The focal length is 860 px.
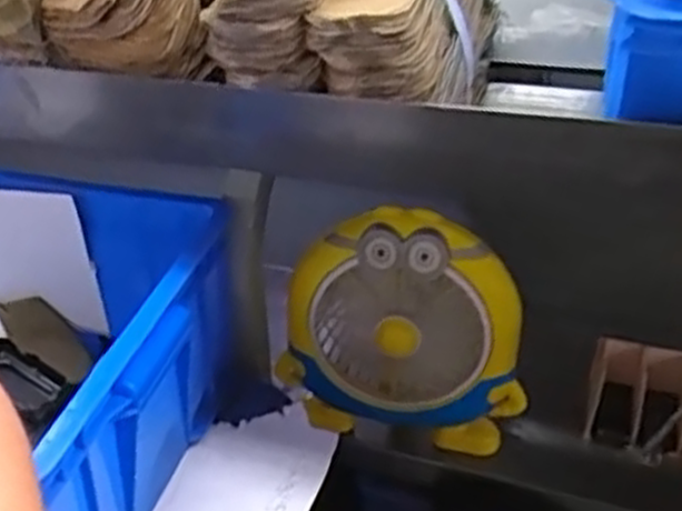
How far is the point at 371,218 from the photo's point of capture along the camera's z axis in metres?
0.865

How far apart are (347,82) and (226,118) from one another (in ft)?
0.380

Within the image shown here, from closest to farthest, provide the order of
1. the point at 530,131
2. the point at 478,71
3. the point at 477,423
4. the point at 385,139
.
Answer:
the point at 530,131
the point at 385,139
the point at 478,71
the point at 477,423

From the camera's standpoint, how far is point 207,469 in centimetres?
76.9

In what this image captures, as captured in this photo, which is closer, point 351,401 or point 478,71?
point 478,71

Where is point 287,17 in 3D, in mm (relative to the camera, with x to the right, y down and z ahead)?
(-35, -155, 560)

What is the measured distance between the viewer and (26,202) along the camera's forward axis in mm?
791

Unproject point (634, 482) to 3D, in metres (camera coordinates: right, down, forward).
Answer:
(0.300, 0.234, 0.927)

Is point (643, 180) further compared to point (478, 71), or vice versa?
point (478, 71)

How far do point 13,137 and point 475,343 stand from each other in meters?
0.501

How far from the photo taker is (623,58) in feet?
1.767

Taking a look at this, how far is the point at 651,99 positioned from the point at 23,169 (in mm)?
545

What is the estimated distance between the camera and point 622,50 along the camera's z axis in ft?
1.729

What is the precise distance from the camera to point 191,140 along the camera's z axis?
711mm

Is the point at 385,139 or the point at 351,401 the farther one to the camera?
the point at 351,401

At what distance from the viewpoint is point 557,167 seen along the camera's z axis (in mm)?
607

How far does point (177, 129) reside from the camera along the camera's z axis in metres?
0.700

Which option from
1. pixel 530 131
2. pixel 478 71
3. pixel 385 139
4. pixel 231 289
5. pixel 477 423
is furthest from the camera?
pixel 477 423

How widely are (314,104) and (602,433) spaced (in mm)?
577

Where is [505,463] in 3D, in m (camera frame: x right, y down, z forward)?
(0.177, 0.227, 0.966)

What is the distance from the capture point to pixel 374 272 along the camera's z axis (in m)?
0.923

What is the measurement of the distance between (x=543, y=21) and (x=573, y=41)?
0.034 metres

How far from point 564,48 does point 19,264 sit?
549mm
